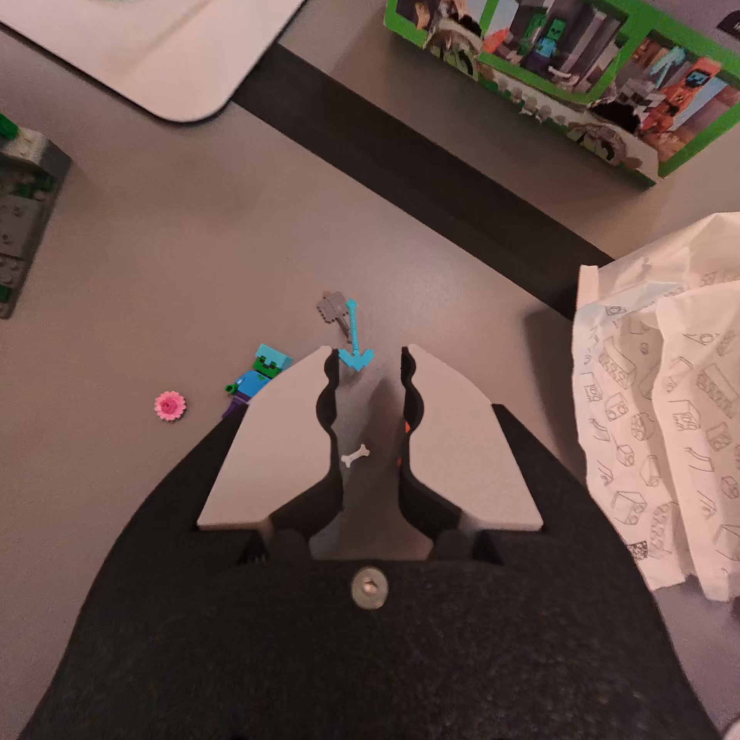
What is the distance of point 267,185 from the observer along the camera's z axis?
182 millimetres

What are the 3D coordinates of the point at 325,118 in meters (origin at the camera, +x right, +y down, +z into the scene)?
(-0.027, -0.152, 0.188)

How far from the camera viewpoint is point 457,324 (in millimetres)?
178

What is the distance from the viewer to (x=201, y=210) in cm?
17.9

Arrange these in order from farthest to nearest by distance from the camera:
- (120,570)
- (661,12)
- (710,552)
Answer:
1. (710,552)
2. (661,12)
3. (120,570)

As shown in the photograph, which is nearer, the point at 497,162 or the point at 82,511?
the point at 82,511

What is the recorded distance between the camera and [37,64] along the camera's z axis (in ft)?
0.601

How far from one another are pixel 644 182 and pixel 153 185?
29.5 centimetres

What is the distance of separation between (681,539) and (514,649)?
19.7 centimetres

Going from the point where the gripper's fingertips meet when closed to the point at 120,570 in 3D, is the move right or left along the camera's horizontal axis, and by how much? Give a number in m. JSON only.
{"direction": "left", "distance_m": 0.044}

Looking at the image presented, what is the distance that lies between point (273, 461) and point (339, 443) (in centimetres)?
9.5

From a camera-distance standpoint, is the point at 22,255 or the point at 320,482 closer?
the point at 320,482

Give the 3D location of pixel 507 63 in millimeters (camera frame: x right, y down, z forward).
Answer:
(72, -161, 163)

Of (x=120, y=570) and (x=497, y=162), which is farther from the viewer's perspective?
(x=497, y=162)

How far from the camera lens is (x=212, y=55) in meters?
0.185

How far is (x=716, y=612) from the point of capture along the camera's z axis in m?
0.168

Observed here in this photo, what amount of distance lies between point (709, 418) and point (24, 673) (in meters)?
0.366

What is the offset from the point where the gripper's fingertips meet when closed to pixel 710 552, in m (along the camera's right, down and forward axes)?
(0.173, 0.102, 0.014)

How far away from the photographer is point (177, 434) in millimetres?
165

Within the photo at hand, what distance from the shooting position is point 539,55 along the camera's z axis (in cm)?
16.2

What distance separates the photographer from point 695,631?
0.166m

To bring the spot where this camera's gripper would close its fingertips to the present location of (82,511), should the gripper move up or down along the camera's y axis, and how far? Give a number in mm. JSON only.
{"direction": "down", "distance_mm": 81}

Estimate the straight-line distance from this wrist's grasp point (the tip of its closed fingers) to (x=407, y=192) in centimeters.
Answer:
10.8

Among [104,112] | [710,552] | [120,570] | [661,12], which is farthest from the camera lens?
[104,112]

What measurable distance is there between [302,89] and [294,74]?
0.011 meters

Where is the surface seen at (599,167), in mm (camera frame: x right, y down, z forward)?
(142, -126, 193)

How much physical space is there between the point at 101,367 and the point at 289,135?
17.0 centimetres
